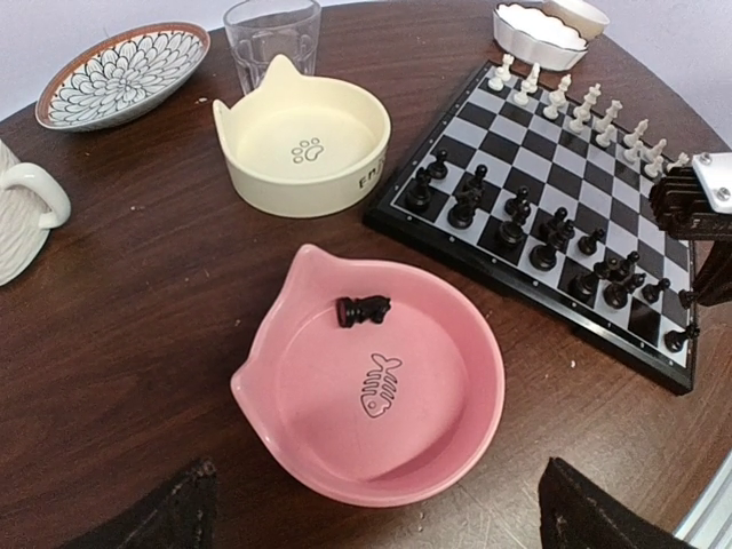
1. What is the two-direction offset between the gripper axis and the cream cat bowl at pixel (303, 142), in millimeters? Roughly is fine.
62 millimeters to the left and 72 millimeters up, roughly.
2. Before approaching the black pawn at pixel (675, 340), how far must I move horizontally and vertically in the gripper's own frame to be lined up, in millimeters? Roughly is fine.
The in-plane displacement from the gripper axis to the black pawn at pixel (675, 340) amounts to 218 millimeters to the right and 42 millimeters down.
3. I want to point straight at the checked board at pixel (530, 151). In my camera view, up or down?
The answer is up.
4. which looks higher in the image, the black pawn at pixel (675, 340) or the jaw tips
The black pawn at pixel (675, 340) is higher in the image.
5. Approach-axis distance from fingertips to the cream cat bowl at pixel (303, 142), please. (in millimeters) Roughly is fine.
It's 248 millimeters.
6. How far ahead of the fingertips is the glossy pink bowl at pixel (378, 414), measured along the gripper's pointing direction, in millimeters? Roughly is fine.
Something like 91 millimeters.
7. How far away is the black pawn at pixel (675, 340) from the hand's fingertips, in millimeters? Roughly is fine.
256 millimeters.
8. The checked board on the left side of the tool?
No.
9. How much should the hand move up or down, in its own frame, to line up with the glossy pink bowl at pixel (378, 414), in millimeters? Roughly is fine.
The gripper's vertical error to the glossy pink bowl at pixel (378, 414), expressed in its own frame, is 59 millimeters down.
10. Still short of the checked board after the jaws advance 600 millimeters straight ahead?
No.
